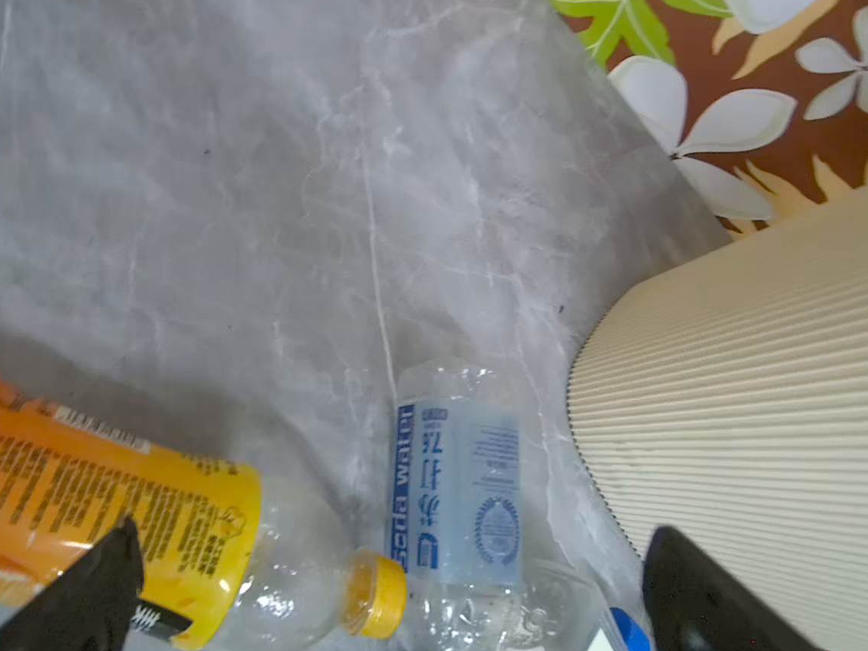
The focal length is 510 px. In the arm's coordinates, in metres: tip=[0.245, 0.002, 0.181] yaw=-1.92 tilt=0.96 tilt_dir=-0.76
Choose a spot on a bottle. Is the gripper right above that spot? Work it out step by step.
Bottle: pixel (454, 464)
Spot straight below the gripper: (226, 533)
Offset right in the picture ≈ 0.108 m
Offset up in the picture ≈ 0.024 m
Picture right, in the arm's axes = (cos(yaw), sin(yaw)) = (cos(-1.92), sin(-1.92)) = (-0.342, -0.940)
Picture up, in the arm's axes = (-sin(yaw), cos(yaw)) = (0.940, -0.342)
Move = offset right × picture right + offset up × picture up = 0.108 × (-0.342, -0.940) + 0.024 × (0.940, -0.342) = (-0.014, -0.110) m
Target = tip + move = (0.245, 0.002) + (-0.014, -0.110) = (0.231, -0.108) m
Distance to move = √((-0.014)² + (-0.110)²) = 0.111 m
Lined up (within 0.02 m)? 0.111 ≥ 0.02, so no
